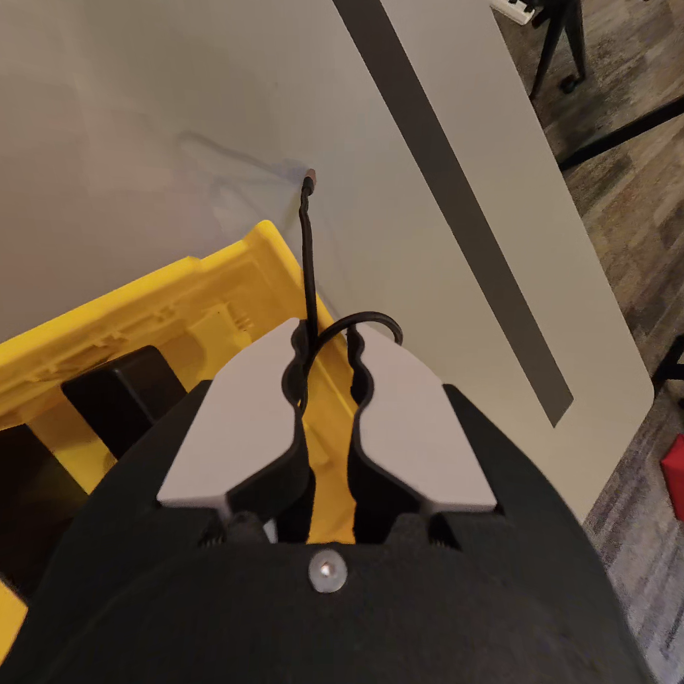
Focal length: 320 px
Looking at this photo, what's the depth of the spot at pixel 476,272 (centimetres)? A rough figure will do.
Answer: 32 cm
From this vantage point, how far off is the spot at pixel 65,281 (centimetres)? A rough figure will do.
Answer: 18 cm
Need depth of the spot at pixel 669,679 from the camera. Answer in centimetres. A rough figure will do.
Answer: 181 cm
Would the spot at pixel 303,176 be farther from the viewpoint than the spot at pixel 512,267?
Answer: no
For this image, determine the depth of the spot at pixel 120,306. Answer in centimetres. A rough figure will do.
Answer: 11 cm
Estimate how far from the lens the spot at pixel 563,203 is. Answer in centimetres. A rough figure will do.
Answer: 39 cm
